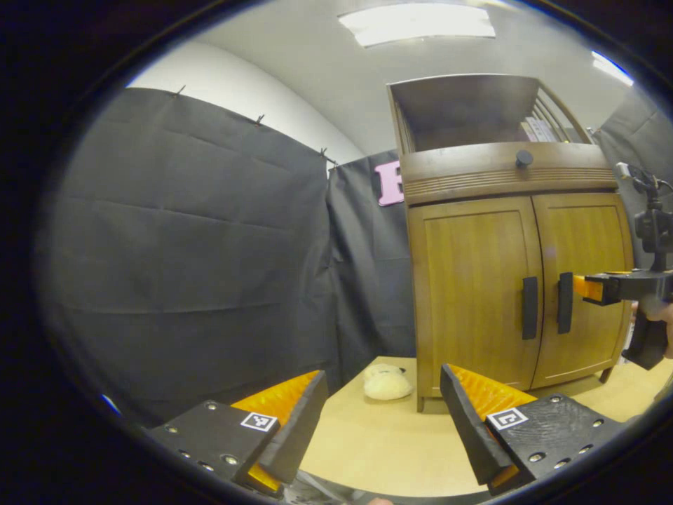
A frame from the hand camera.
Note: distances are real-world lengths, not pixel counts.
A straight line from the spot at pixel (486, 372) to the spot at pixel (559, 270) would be 8.0 in long.
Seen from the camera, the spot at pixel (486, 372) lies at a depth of 9.2 in.
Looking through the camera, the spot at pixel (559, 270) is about 7.6 in away.
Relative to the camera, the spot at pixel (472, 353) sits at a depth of 9.8 in.
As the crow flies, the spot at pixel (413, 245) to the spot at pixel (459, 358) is 8.1 in.
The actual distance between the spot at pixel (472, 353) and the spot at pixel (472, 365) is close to 0.9 in.
